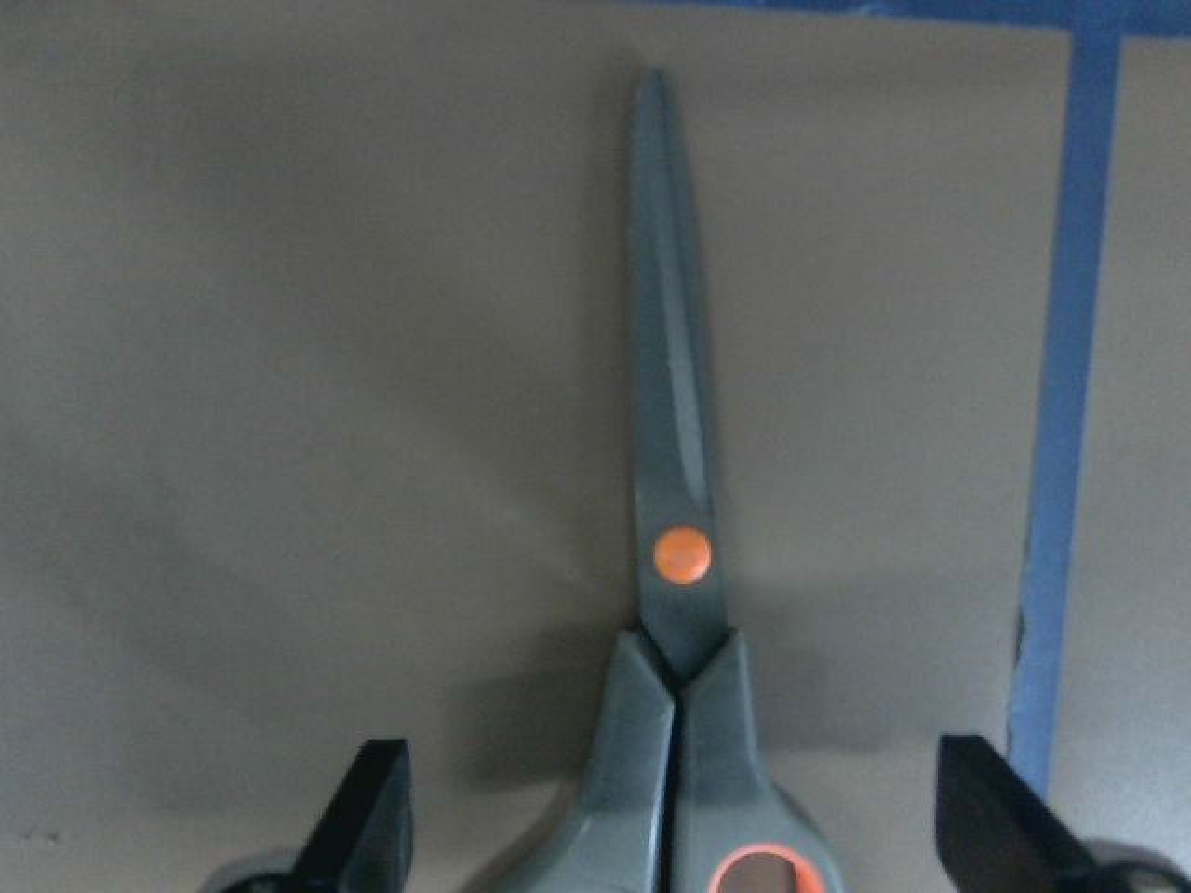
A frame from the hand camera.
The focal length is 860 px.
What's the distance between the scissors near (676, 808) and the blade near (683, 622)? Roughly 3.5 cm in a straight line.
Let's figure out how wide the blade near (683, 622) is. The blade near (683, 622): about 1.3 cm.
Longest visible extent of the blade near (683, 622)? Around 10.6 cm long.
